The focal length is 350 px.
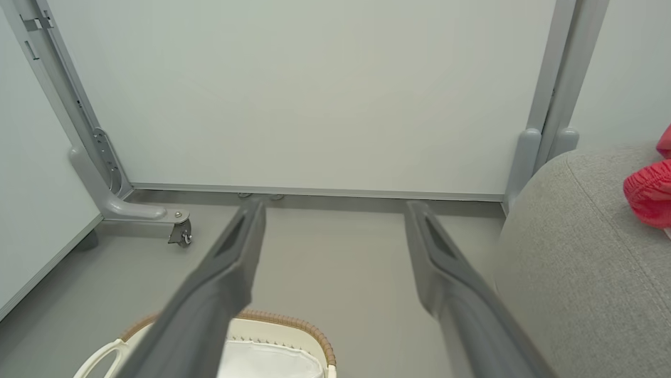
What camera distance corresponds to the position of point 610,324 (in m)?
0.28

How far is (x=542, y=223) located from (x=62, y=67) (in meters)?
0.93

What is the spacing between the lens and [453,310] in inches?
2.98

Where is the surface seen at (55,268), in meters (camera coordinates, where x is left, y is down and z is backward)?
(0.655, 0.188, -0.787)

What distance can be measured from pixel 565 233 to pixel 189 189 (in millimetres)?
816

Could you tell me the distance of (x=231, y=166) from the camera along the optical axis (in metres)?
0.84

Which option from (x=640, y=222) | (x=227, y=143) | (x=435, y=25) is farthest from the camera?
(x=227, y=143)

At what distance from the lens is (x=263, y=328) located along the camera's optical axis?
48.4 cm

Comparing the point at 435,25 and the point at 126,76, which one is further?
the point at 126,76

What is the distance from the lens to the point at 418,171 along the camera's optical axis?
773 millimetres

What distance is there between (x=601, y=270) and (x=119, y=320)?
0.76 m

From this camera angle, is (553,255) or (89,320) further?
(89,320)

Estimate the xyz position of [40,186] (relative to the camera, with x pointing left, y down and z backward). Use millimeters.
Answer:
(576, -5, -651)

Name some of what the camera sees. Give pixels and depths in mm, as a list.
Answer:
- basket [294,323]: 461 mm

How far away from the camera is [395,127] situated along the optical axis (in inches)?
28.46

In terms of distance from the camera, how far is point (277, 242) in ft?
2.63

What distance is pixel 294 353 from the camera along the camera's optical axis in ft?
1.58

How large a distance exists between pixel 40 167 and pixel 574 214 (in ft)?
2.85
